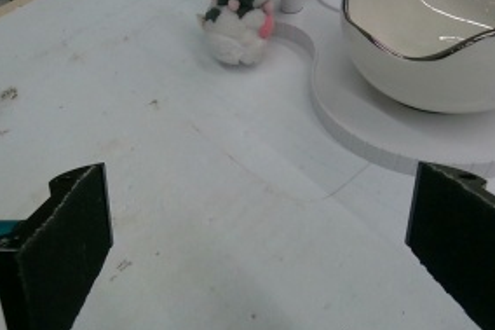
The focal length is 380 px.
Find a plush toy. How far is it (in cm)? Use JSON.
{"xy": [236, 21], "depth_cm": 29.3}
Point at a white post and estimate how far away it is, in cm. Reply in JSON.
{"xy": [291, 4], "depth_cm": 34.0}
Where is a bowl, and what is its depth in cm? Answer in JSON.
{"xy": [427, 25], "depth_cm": 26.9}
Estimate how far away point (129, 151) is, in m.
0.283
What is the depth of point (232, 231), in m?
0.229
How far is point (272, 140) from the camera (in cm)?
26.9
